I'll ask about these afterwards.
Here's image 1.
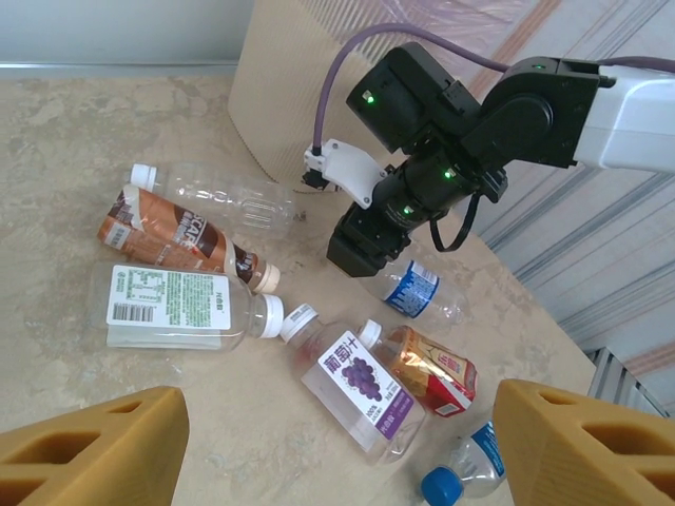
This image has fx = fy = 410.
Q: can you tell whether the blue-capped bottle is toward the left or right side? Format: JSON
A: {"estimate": "right"}
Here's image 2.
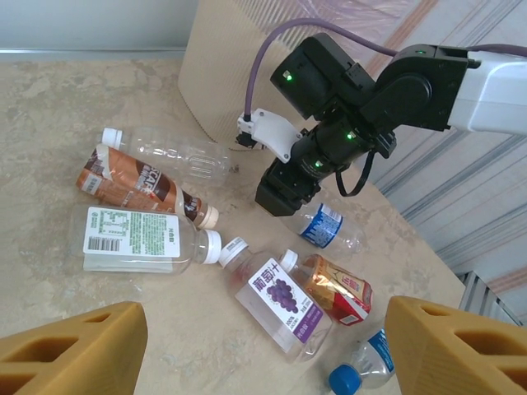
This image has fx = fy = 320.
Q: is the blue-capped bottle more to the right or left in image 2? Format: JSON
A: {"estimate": "right"}
